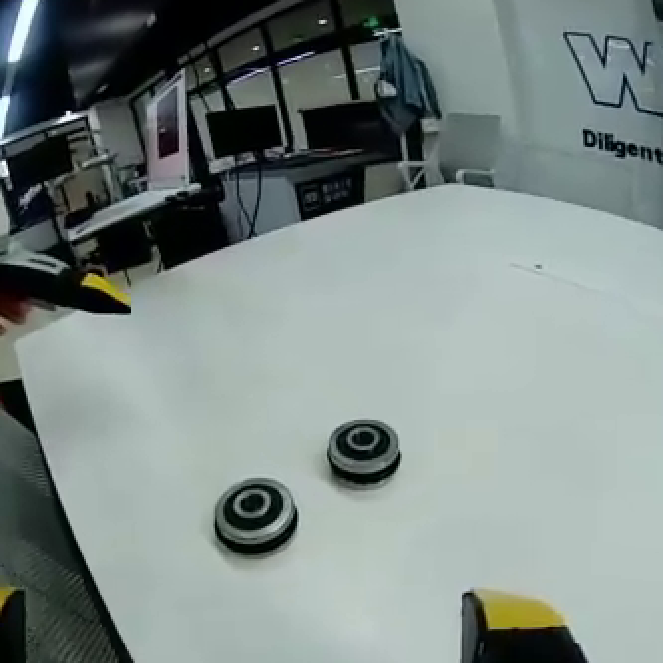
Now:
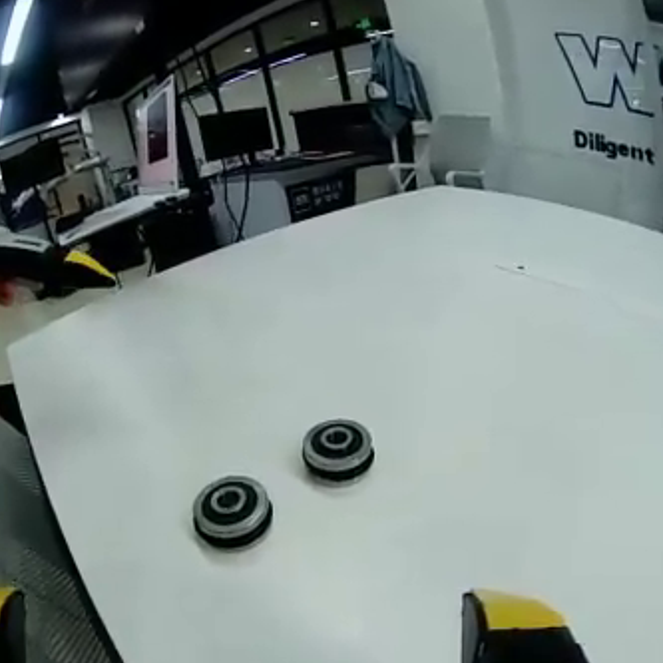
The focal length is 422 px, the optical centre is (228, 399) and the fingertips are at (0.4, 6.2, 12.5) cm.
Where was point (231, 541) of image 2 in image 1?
[254, 546]
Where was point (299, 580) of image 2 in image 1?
[323, 585]
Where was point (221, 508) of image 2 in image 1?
[245, 512]
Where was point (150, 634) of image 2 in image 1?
[167, 642]
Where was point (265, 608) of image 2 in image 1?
[286, 613]
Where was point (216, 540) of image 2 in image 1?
[238, 545]
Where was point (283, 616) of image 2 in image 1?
[309, 624]
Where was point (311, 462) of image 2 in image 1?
[337, 464]
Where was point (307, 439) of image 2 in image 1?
[333, 439]
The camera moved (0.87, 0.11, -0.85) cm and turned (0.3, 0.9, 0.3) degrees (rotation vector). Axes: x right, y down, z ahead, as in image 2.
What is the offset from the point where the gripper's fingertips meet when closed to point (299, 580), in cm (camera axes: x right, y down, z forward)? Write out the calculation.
Same point in image 1: (323, 585)
Lens distortion: too large to triangulate
Depth by eye ≈ 19.5 cm
Right of the camera ≈ 3.5 cm
Down from the camera ≈ 9.0 cm
Offset = (right, down, depth) − fingertips = (3.5, 9.0, 19.5) − (0.4, 6.2, 12.5) = (3.1, 2.8, 7.0) cm
Between the fingers? no
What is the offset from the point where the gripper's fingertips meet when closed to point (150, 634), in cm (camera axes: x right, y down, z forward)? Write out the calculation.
Same point in image 1: (167, 642)
Lens distortion: too large to triangulate
Depth by eye ≈ 18.5 cm
Right of the camera ≈ -3.9 cm
Down from the camera ≈ 11.7 cm
Offset = (right, down, depth) − fingertips = (-3.9, 11.7, 18.5) − (0.4, 6.2, 12.5) = (-4.3, 5.5, 6.0) cm
Between the fingers? no
